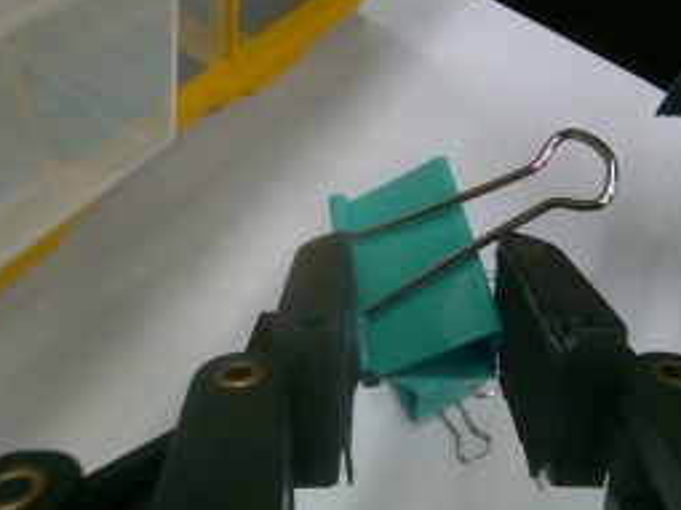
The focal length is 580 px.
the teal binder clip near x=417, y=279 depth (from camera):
9.4 cm
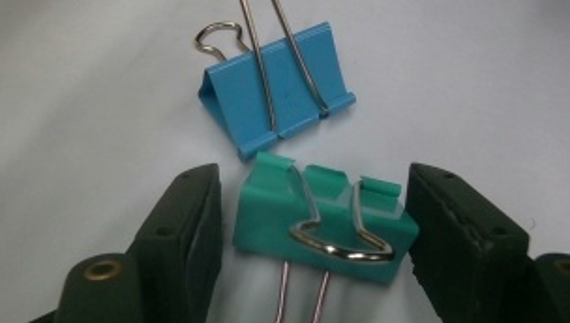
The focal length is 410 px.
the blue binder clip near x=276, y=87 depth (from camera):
12.0 cm
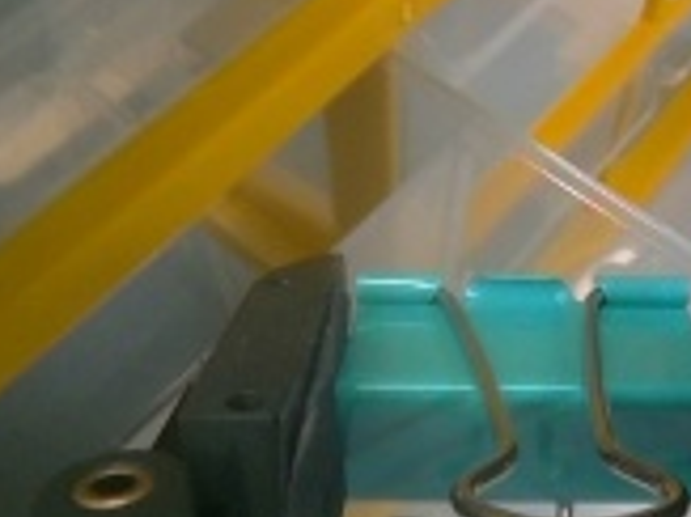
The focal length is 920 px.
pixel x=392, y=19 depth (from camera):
14.0 cm
